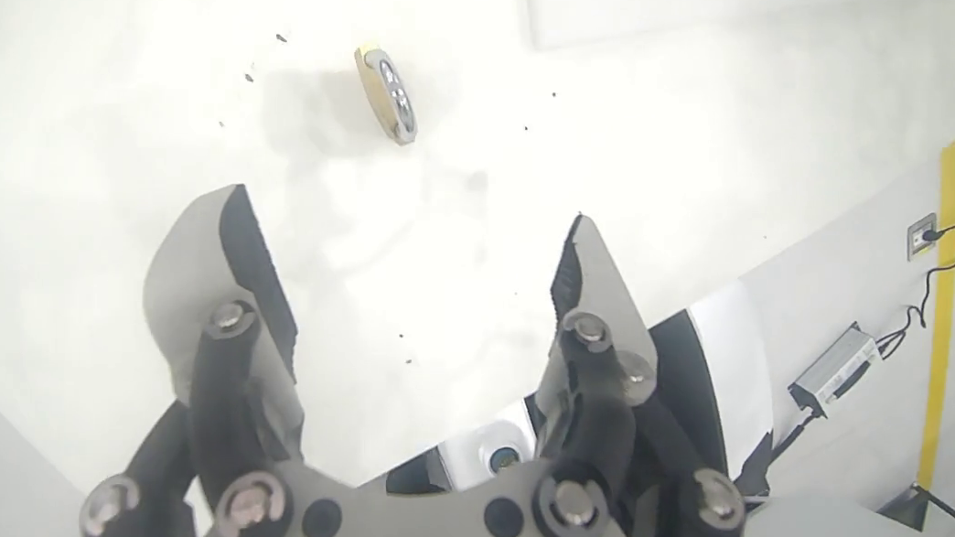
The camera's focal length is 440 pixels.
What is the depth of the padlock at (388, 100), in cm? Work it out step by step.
Actual size: about 4.4 cm
Endpoints: (367, 46), (406, 144)
Size in pixels = sqrt((406 - 367)^2 + (144 - 46)^2) = 105 px
Depth = focal length * actual size / size in pixels = 440 * 4.4 / 105 = 18.4 cm
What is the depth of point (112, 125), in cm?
19.4
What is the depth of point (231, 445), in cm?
6.6
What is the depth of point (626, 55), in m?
0.237
